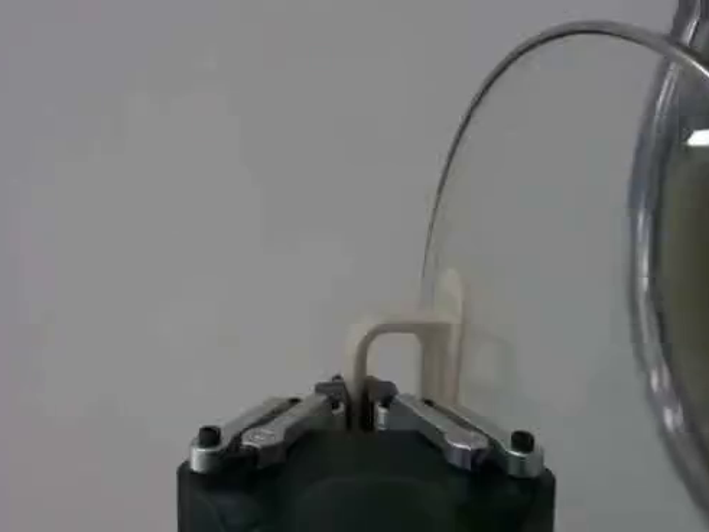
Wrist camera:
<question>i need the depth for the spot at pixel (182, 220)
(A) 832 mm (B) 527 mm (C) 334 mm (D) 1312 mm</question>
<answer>B</answer>
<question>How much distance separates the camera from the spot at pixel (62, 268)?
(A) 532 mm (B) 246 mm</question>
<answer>A</answer>
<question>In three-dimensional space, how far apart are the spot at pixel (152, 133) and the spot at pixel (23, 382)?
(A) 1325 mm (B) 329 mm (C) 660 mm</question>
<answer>B</answer>
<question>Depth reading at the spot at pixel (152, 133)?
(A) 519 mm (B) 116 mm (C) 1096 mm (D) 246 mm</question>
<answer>A</answer>
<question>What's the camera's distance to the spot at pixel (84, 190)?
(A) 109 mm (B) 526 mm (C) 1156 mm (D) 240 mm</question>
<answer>B</answer>
